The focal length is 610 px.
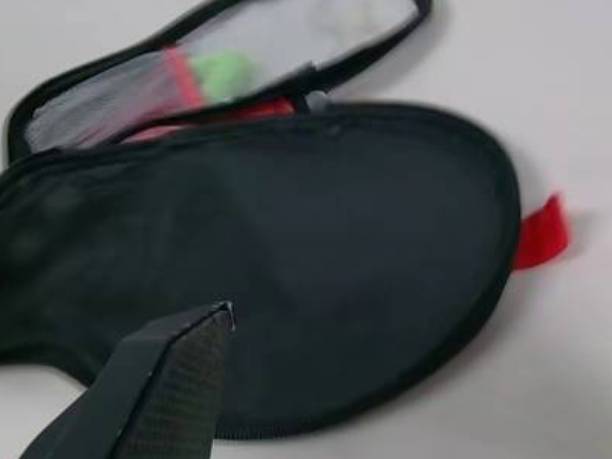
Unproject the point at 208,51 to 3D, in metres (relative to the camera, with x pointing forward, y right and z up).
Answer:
(0.400, -0.061, 0.113)

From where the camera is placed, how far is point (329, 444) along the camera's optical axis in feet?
0.611

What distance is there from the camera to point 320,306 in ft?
0.724

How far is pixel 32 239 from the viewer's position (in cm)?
31.4

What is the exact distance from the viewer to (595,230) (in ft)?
0.700

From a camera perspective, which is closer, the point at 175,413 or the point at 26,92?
the point at 175,413

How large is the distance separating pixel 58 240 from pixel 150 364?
255mm

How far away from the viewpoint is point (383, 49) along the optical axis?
33.4 centimetres

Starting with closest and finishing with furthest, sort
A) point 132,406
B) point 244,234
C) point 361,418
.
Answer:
point 132,406 < point 361,418 < point 244,234

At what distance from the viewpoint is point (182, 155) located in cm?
31.8

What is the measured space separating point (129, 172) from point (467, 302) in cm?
19.9

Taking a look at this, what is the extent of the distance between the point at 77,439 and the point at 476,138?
22.2 cm

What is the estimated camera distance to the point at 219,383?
3.92 inches

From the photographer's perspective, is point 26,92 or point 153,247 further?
point 26,92

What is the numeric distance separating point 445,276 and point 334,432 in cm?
6.6

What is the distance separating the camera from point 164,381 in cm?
7.5

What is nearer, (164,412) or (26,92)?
(164,412)

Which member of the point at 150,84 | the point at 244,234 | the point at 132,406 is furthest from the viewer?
the point at 150,84

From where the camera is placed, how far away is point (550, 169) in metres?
0.241

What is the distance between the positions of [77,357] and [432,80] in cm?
21.1

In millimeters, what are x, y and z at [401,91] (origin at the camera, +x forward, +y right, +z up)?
(310, 49, 71)

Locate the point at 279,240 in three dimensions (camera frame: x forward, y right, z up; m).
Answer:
(0.253, -0.011, -0.005)

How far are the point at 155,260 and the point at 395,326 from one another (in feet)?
0.405
